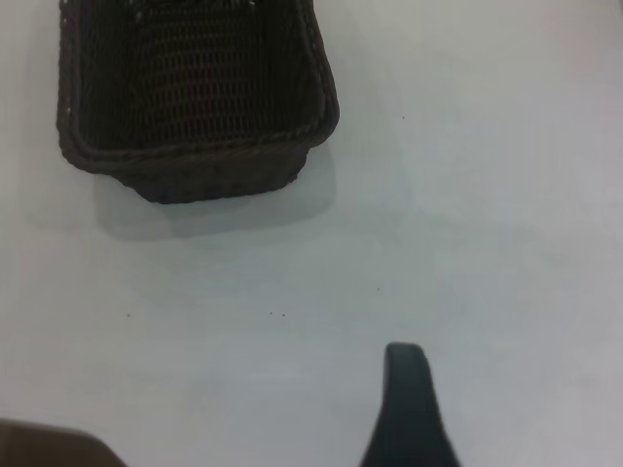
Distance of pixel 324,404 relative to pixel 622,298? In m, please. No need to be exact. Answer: 0.26 m
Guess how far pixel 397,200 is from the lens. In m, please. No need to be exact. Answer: 0.52 m
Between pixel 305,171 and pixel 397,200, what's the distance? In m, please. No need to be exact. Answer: 0.09 m
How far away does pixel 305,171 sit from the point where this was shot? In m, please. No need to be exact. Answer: 0.53 m
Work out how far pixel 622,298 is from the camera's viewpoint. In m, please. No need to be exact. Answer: 0.49 m
